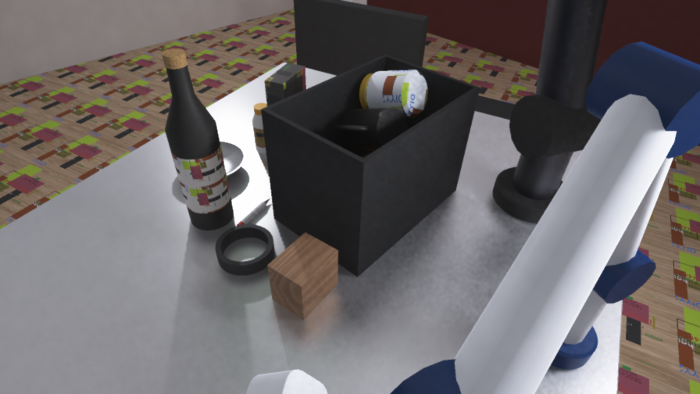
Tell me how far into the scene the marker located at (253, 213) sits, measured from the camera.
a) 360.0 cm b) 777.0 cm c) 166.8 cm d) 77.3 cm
d
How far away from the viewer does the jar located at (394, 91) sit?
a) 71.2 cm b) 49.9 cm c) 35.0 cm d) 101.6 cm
a
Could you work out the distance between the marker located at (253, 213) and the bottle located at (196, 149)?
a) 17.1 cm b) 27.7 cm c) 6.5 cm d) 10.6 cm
a
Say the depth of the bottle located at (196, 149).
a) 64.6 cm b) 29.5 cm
a
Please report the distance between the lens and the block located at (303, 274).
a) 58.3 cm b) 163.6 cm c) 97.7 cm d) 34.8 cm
a
